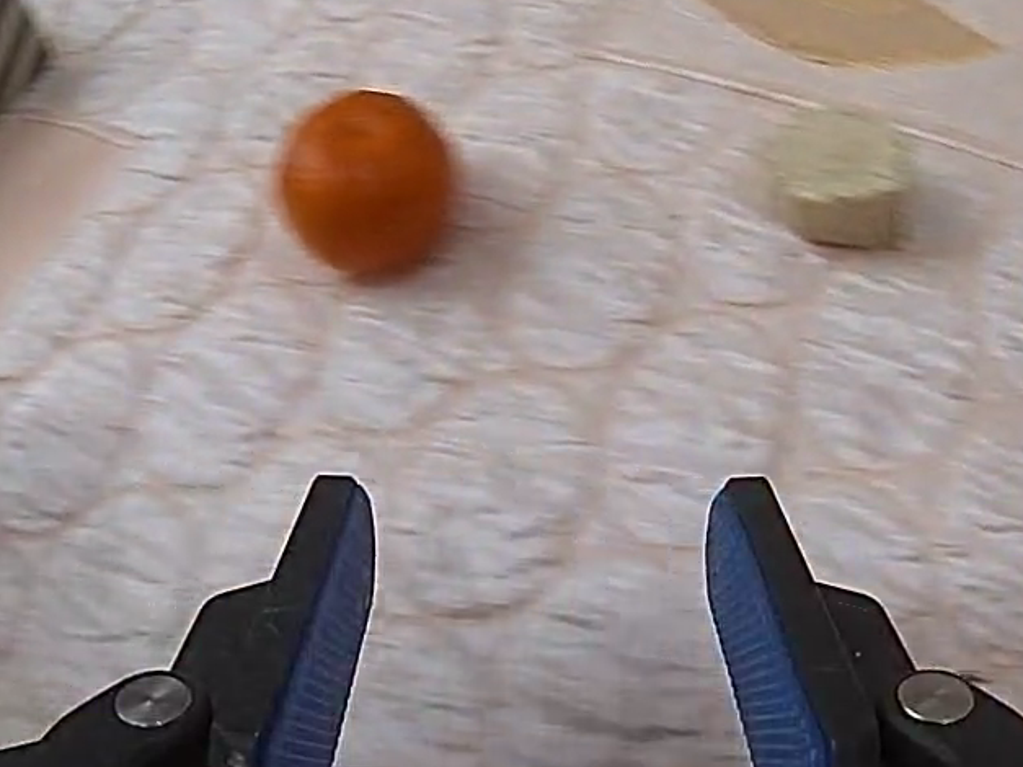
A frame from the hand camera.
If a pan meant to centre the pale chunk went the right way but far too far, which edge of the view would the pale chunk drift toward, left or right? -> left
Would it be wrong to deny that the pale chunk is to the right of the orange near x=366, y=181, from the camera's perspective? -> yes
